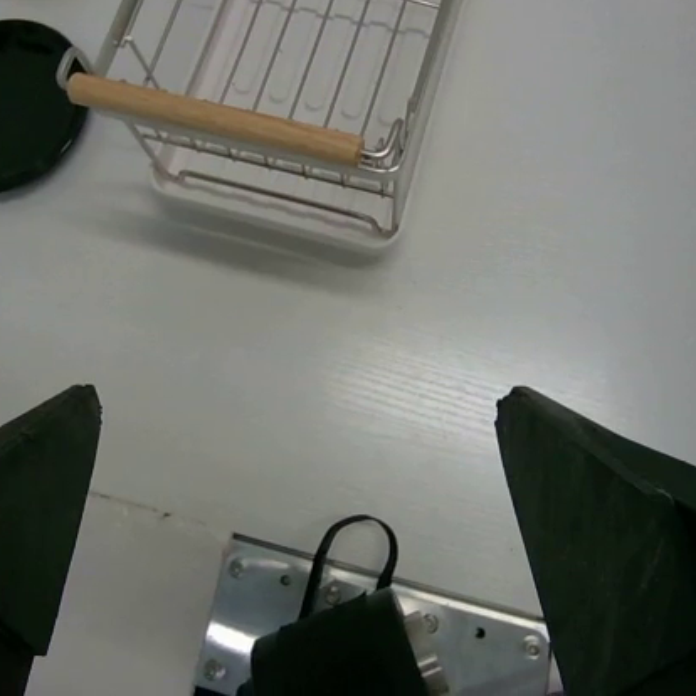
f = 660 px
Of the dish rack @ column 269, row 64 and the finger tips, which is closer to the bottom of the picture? the finger tips
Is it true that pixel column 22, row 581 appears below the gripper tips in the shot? yes
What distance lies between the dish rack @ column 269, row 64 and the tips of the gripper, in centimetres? 39.7 cm
